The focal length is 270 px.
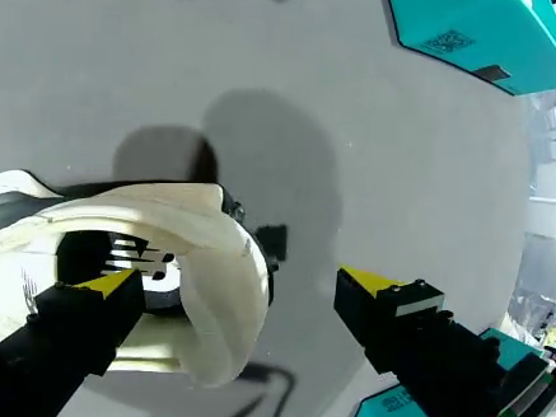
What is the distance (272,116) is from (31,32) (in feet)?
0.74

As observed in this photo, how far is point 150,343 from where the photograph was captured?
3.97 inches

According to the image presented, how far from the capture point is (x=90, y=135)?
0.15 metres

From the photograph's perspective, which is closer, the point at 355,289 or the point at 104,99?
the point at 355,289

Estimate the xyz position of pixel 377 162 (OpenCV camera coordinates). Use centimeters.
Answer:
(8.4, -3.7, 21.5)

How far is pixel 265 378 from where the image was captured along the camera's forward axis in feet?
0.71

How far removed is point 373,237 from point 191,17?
0.23m

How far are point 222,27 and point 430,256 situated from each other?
287mm

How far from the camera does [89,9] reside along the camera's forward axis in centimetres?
13.1

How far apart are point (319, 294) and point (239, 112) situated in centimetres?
15.7

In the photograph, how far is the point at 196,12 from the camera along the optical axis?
0.519 feet

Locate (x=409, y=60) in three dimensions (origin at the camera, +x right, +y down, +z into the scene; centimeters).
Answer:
(13.5, -13.8, 21.5)

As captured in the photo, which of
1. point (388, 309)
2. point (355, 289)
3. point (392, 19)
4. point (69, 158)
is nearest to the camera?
point (388, 309)

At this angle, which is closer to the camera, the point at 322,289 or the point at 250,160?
the point at 250,160

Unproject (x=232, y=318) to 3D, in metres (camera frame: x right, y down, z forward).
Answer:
(-0.015, 0.038, 0.087)

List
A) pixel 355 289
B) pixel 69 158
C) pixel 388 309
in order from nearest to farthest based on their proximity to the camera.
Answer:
pixel 388 309
pixel 355 289
pixel 69 158

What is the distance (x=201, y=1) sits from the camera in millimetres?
157

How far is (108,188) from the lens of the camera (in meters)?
0.16

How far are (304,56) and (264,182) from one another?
104mm

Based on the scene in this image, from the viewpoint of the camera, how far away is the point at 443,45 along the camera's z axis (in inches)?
7.44

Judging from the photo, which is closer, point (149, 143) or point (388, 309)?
point (388, 309)

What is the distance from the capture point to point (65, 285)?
69mm

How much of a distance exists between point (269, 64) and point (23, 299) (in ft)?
0.69
